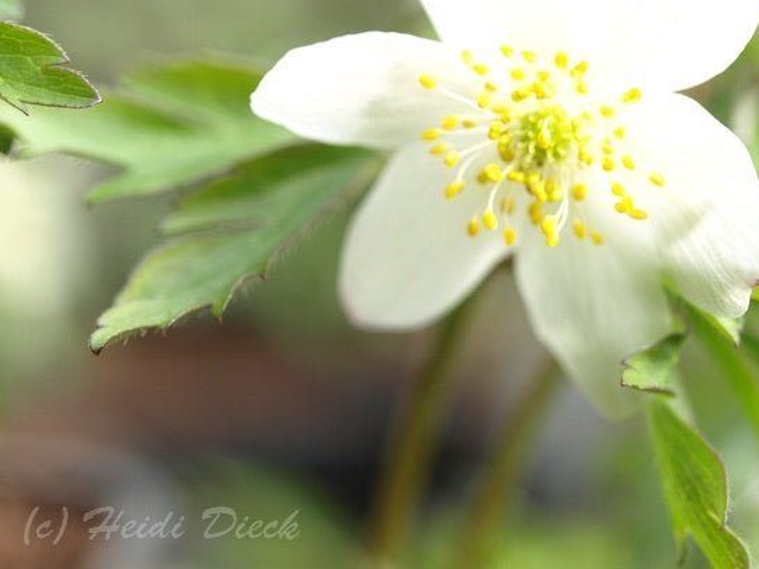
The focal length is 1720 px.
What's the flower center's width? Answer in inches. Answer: Approximately 0.7 inches
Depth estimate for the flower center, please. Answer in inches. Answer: Approximately 4.3 inches
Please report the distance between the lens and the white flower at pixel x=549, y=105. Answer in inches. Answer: Approximately 4.3 inches
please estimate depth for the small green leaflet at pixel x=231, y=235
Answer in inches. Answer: Approximately 4.2 inches
